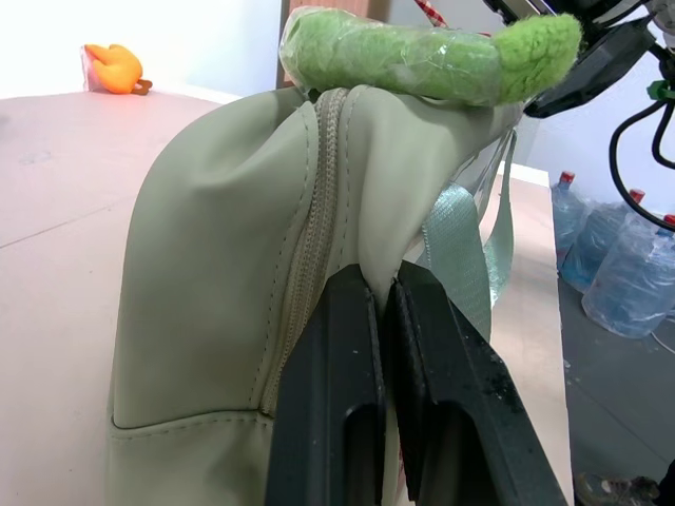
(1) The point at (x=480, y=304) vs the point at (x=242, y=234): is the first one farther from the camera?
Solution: Yep.
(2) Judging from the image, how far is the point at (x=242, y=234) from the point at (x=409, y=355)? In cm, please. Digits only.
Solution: 5.2
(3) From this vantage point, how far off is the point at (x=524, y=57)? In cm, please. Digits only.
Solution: 9.4
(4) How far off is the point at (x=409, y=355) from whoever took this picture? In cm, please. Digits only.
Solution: 6.5
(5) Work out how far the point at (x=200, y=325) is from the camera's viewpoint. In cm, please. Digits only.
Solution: 10.0
